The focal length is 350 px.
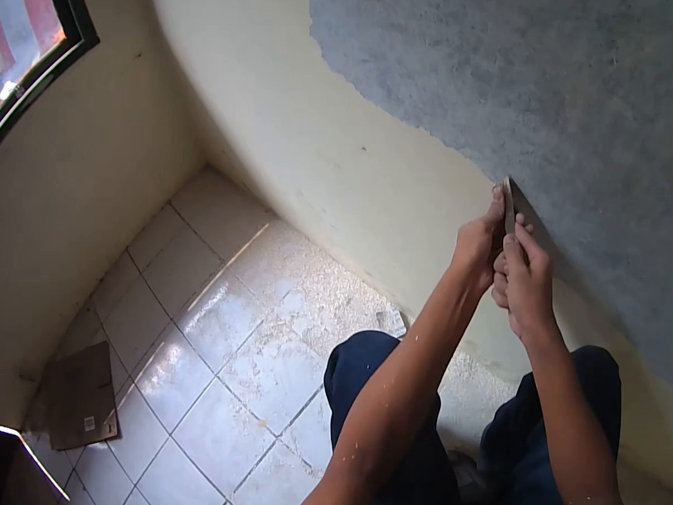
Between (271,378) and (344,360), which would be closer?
(344,360)

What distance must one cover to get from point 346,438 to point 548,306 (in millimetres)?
280

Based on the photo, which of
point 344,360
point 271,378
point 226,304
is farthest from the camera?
point 226,304

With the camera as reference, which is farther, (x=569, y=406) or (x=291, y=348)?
(x=291, y=348)

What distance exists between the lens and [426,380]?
1.224ft

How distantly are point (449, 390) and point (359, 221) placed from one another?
1.927ft

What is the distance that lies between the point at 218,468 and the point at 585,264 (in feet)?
3.82

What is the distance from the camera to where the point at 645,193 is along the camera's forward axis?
0.841 ft

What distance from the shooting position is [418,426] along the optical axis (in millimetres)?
370

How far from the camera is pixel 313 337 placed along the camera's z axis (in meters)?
1.11

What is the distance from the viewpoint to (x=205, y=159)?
1.50 meters

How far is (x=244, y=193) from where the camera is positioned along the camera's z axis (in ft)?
4.67

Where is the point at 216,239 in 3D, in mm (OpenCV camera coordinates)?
(-502, -59, 1361)

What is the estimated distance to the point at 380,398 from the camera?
13.93 inches

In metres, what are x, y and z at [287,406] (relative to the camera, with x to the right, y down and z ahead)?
(-0.177, 0.476, 1.010)

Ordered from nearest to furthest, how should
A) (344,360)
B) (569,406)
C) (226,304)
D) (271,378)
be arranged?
(569,406)
(344,360)
(271,378)
(226,304)

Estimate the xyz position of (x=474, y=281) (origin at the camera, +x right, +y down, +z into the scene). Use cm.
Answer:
(16.8, 3.5, 39.7)

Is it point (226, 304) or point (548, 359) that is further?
point (226, 304)

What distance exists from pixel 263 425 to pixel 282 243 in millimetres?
651

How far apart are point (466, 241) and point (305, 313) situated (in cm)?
81.0

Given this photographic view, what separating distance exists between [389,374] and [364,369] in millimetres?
55

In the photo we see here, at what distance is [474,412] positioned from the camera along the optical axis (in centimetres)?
90.6

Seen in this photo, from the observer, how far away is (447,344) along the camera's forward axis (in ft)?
1.26
